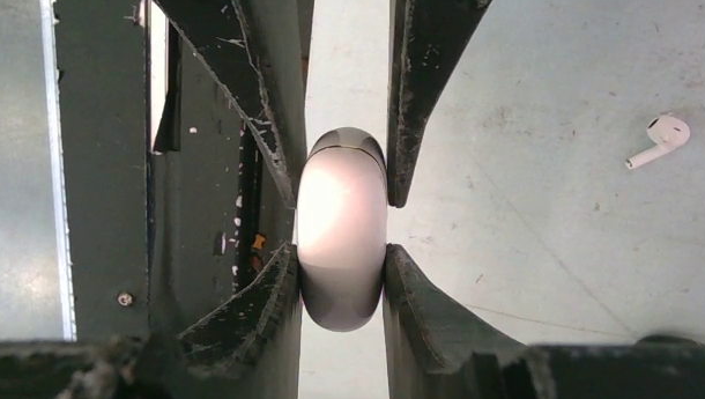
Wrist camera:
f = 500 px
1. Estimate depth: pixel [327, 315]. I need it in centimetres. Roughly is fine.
~13 centimetres
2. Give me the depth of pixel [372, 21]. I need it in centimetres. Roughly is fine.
~26 centimetres
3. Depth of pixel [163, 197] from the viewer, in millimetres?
~309 millimetres
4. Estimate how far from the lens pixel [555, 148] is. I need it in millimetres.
~265 millimetres
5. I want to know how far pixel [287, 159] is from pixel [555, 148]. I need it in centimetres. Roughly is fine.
~18 centimetres
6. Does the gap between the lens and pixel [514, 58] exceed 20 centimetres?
Yes
